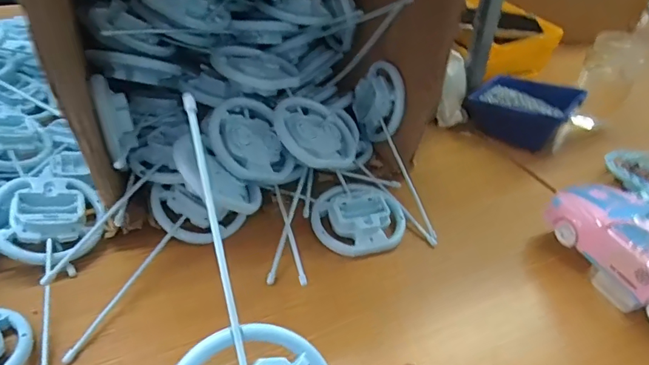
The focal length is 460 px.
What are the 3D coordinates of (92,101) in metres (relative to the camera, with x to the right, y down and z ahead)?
(-0.229, -0.080, 0.457)

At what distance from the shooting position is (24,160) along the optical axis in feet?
1.744

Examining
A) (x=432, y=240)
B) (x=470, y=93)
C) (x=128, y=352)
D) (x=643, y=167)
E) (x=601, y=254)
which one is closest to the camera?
(x=128, y=352)

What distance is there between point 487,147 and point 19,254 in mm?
586

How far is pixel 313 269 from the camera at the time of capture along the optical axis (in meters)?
0.493

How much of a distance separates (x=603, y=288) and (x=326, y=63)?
463 mm

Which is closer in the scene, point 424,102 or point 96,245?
point 96,245

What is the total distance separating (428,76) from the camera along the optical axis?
0.543m

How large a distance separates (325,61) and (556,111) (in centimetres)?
34.2

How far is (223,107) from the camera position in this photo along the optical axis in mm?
503

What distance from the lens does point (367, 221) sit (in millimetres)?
501

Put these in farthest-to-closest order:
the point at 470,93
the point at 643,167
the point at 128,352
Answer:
the point at 470,93 > the point at 643,167 > the point at 128,352

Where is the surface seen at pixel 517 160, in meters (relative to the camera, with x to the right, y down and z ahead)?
(0.270, -0.030, 0.647)

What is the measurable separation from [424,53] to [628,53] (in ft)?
1.140

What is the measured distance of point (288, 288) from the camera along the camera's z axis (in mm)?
467

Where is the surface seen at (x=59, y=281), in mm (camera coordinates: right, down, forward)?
(-259, 97, 453)

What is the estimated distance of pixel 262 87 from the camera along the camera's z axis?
0.539 meters

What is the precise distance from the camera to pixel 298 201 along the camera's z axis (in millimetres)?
527

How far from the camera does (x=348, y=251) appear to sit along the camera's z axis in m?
0.497

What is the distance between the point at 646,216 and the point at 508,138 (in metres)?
0.276

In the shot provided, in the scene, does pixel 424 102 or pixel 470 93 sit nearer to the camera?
pixel 424 102

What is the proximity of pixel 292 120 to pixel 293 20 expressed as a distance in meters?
0.165

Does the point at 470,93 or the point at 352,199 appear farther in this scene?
the point at 470,93
